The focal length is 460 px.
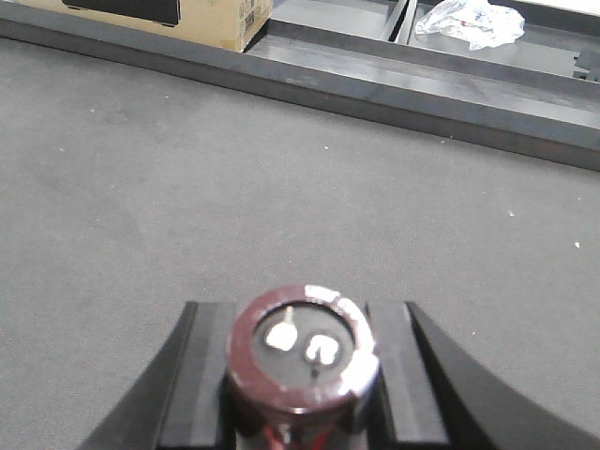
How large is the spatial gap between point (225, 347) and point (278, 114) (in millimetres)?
788

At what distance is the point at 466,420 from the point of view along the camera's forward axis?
0.073 metres

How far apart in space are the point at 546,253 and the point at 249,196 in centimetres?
43.7

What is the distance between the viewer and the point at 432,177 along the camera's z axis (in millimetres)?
766

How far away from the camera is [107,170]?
69.6 cm

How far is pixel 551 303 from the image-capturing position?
0.605 metres

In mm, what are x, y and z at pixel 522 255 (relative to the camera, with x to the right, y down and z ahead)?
(319, 67, 662)

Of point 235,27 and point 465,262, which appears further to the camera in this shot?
point 235,27

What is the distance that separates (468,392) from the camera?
0.079 m

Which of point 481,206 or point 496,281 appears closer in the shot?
point 496,281

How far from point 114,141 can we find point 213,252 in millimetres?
289

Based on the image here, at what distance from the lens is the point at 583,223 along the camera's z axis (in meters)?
0.724

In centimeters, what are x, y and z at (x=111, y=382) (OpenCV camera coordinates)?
(-18.3, 17.1, 45.8)

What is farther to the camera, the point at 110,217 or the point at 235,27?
the point at 235,27

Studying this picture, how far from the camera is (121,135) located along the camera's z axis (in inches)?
30.00

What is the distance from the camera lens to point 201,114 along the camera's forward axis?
2.715 feet

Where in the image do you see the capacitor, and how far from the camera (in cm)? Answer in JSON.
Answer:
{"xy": [302, 347], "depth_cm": 9.1}

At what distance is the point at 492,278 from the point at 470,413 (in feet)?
1.976
